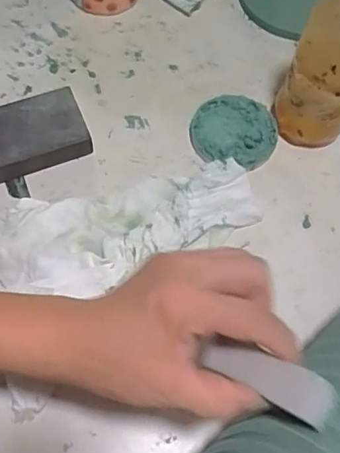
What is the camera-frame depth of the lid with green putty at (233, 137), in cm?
51.4
